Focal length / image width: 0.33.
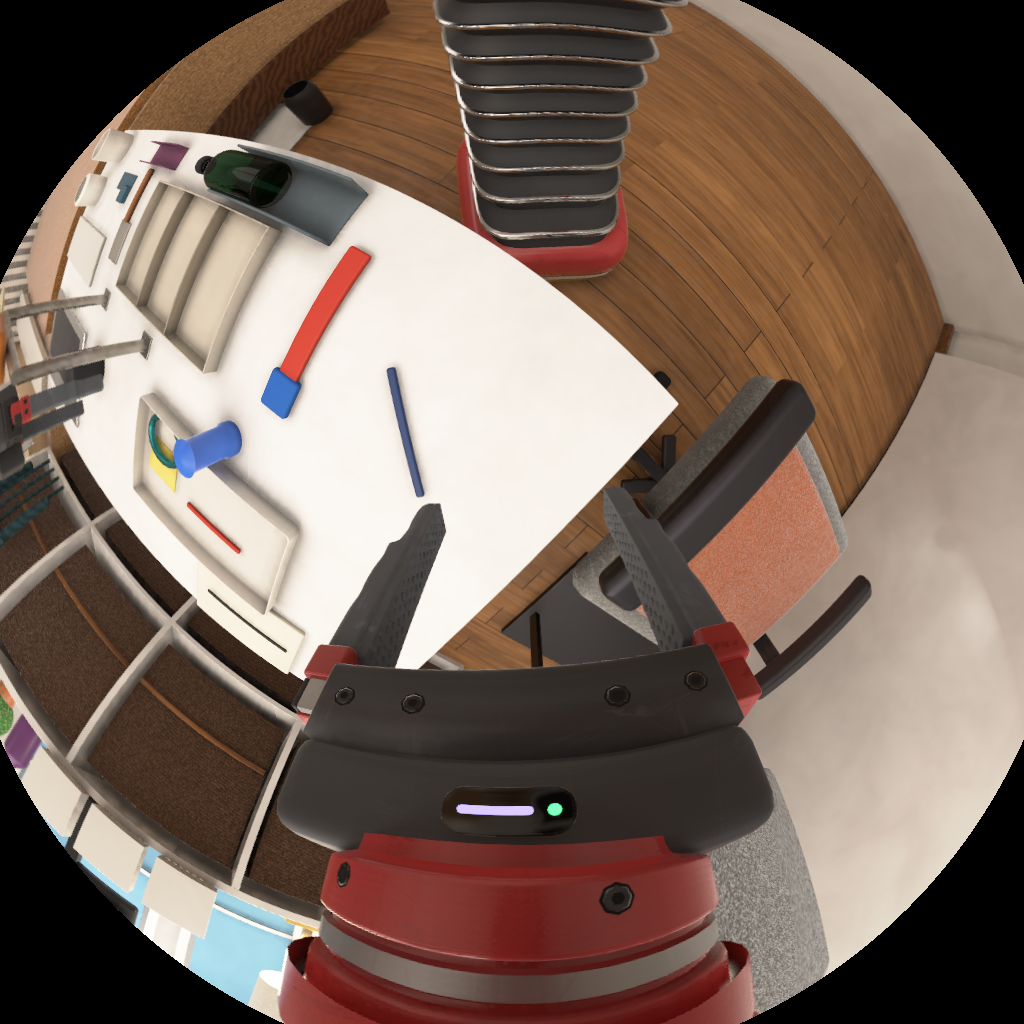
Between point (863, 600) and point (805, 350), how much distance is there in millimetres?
1017

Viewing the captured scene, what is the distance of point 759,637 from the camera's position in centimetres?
73.0

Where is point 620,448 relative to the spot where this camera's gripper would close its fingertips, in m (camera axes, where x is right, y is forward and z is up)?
(0.122, 0.210, 0.074)

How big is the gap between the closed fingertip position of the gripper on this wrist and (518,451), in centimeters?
22.6

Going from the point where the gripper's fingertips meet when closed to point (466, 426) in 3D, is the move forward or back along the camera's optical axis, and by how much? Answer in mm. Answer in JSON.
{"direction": "forward", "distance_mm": 203}

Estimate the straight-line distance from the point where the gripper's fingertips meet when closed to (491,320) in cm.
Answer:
25.5

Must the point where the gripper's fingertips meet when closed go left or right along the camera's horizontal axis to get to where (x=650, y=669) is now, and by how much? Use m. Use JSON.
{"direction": "right", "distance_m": 0.020}

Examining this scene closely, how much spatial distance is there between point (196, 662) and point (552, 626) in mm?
1526

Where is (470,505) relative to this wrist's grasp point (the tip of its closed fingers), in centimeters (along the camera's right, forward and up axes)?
(-5.6, 24.6, 0.7)

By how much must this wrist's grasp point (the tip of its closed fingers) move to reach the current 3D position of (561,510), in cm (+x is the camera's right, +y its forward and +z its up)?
(5.6, 24.6, 0.1)

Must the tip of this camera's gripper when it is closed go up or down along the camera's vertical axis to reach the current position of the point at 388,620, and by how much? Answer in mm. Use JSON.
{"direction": "down", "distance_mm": 34}

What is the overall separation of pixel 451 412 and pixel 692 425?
103.1 cm

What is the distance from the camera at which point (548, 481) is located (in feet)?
1.307

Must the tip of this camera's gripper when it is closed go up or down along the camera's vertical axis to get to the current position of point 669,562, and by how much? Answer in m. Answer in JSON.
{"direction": "down", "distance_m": 0.017}

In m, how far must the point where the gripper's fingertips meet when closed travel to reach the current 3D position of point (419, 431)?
0.252

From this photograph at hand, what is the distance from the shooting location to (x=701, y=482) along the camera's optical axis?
422 mm

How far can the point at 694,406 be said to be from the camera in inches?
41.12

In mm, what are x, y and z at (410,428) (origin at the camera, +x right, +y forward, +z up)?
(-118, 373, 97)

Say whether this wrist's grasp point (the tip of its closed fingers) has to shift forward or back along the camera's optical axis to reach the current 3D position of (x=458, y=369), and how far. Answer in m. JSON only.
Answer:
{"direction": "forward", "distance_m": 0.176}

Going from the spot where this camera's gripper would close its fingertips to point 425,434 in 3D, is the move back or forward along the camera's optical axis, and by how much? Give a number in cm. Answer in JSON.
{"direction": "forward", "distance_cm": 20.8}
